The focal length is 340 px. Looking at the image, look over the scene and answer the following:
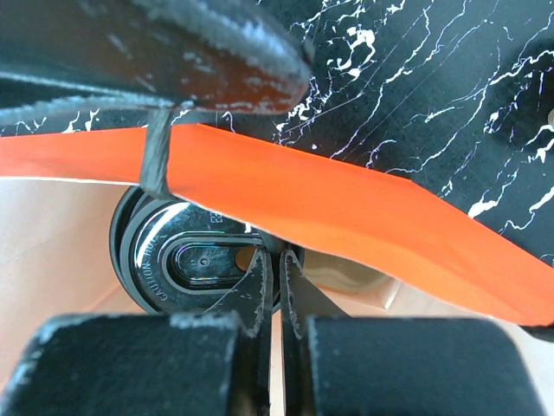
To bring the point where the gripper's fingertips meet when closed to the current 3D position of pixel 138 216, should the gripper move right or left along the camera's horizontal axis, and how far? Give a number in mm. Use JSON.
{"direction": "left", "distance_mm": 57}

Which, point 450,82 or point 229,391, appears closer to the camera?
point 229,391

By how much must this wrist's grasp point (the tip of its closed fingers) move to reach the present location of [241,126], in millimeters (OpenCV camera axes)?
(-35, -100, 172)

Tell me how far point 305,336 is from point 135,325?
1.9 centimetres

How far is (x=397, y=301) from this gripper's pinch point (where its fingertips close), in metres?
0.19

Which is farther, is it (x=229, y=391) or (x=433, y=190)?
(x=433, y=190)

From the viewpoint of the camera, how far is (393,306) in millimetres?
299

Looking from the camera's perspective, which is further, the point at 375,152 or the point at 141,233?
the point at 375,152

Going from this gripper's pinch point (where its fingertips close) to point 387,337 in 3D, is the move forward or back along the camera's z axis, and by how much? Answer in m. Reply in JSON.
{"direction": "back", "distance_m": 0.117}

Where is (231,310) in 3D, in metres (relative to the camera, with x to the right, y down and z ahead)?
(-0.012, 0.024, 0.082)

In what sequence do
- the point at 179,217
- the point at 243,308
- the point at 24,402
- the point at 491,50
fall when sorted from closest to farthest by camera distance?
the point at 24,402
the point at 243,308
the point at 179,217
the point at 491,50

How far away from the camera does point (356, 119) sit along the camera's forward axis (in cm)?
31.2

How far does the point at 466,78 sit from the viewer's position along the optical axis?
29.6 centimetres

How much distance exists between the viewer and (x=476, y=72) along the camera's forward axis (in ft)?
0.96

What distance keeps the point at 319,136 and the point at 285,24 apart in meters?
0.10

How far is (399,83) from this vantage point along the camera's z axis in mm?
301

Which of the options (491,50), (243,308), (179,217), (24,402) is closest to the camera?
(24,402)

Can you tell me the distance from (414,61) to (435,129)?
6.3cm

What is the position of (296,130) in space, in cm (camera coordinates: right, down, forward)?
(1.5, -7.6, 31.8)

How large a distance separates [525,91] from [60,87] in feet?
1.19

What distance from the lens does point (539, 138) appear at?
0.996 ft

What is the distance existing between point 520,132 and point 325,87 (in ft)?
0.60

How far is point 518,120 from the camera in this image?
0.988 feet

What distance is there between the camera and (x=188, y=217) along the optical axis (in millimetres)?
141

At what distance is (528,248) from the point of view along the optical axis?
1.084ft

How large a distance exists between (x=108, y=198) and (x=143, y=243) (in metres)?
0.14

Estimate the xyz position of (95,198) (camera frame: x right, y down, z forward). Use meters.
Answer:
(-0.144, -0.010, 0.263)
